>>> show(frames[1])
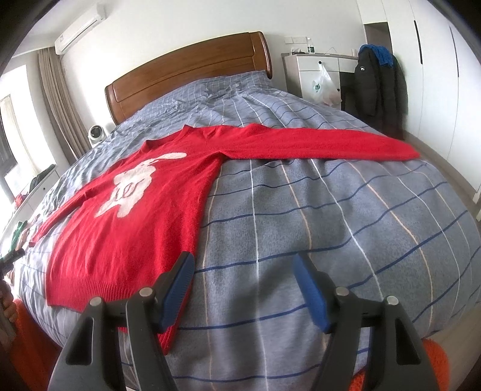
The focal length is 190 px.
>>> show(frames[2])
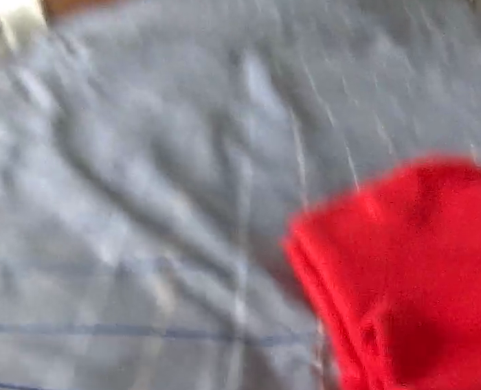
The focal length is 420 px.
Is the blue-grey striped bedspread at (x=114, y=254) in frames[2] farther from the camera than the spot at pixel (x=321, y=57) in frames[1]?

No.

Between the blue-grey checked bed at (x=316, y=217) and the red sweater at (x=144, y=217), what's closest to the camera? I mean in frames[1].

The blue-grey checked bed.

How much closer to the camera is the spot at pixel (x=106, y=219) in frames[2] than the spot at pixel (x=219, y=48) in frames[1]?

88.8 centimetres.

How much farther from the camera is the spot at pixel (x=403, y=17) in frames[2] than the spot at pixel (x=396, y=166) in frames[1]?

95.8 centimetres.

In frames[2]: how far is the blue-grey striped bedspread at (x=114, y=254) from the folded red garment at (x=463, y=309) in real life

23.7 centimetres.

